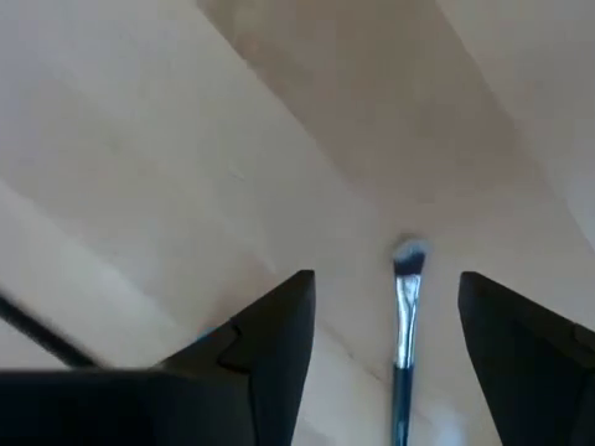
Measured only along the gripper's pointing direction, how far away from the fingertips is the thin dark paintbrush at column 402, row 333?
30 mm
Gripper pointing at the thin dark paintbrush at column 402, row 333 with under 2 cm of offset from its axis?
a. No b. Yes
a.
